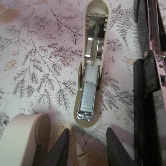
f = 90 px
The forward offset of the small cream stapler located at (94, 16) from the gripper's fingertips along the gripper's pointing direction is 2.9 cm.
